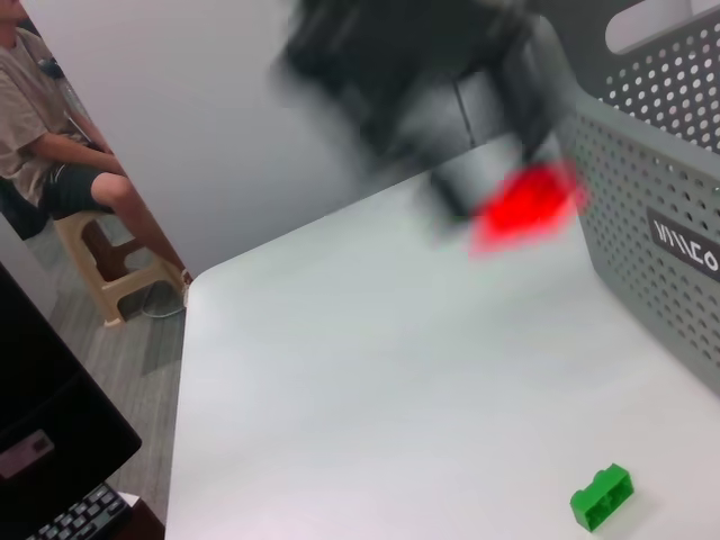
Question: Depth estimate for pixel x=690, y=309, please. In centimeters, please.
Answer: 33.7

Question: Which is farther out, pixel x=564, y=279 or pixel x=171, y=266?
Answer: pixel x=171, y=266

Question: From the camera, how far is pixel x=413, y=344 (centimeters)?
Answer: 49.9

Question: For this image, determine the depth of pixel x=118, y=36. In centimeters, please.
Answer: 71.8

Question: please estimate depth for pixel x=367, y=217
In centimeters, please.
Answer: 69.9

